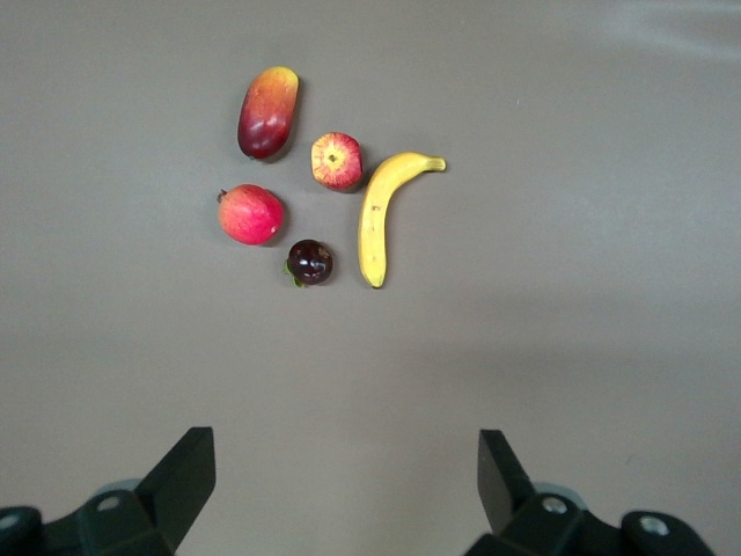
Q: Please report the distance between the fingertips and the apple seen at (337, 160). Roughly is fine.
A: 445 millimeters
Q: Depth estimate for the banana seen at (379, 212), please. Roughly is fine.
A: 581 millimeters
Q: to point at the banana seen at (379, 212) how must the gripper move in left right and up down
Roughly is fine.
A: right 16 millimeters, up 116 millimeters
